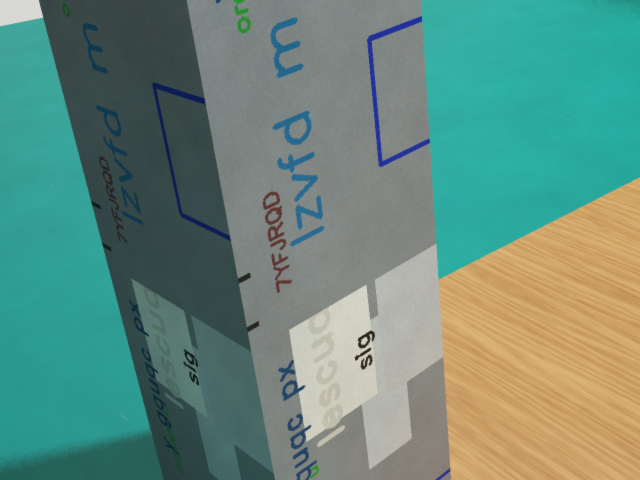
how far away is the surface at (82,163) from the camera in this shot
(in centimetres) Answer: approx. 26.6 cm
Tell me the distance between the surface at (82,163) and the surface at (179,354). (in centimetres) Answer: approx. 6.2 cm
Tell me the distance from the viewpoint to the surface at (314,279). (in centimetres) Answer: approx. 24.0 cm
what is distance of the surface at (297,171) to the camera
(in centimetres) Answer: approx. 22.5 cm
